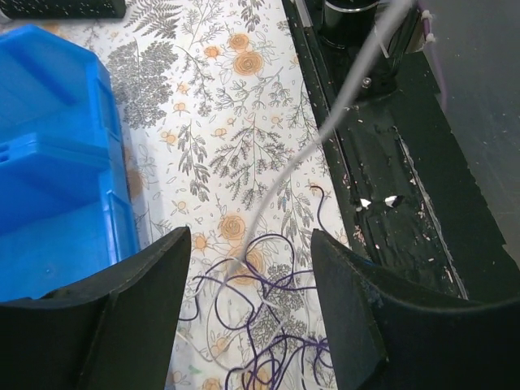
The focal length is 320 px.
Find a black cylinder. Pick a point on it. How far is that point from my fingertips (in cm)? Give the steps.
Where the fingertips would meet: at (250, 236), depth ≈ 14.9 cm
Black cylinder: at (347, 19), depth ≈ 35.8 cm
Ahead = object depth - fingertip depth = 35.8 - 14.9 = 20.9 cm
Right of the fingertips ≈ 10.8 cm
Down from the fingertips ≈ -22.0 cm
Straight-line distance = √(ahead² + right² + down²) = √(20.9² + 10.8² + (-22.0)²) = 32.2 cm
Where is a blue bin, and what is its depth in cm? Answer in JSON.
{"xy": [67, 227], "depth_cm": 36.4}
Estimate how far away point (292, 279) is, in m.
0.314
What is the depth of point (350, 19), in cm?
35.6
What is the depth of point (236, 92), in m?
0.402
